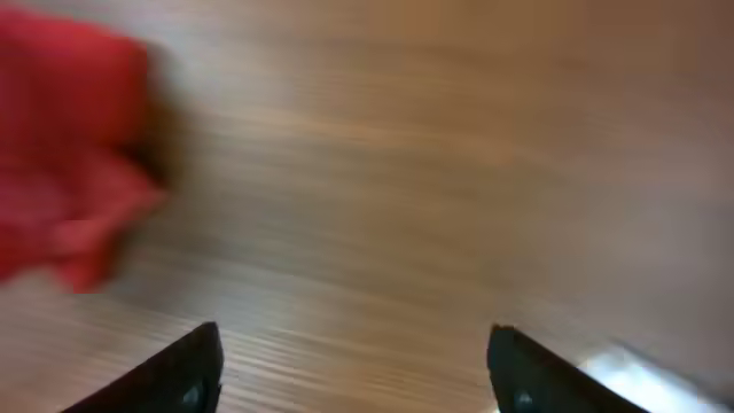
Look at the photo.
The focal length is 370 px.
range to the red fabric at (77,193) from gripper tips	221 mm.
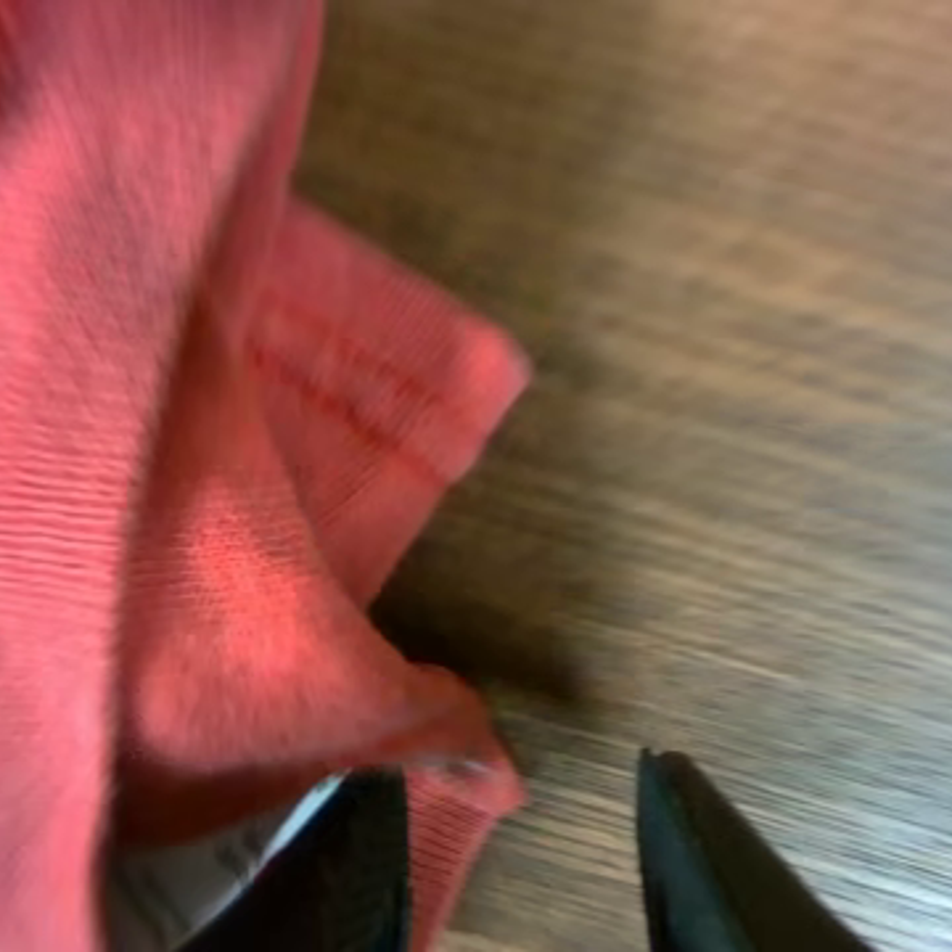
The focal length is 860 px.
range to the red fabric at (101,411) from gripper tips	65 mm.
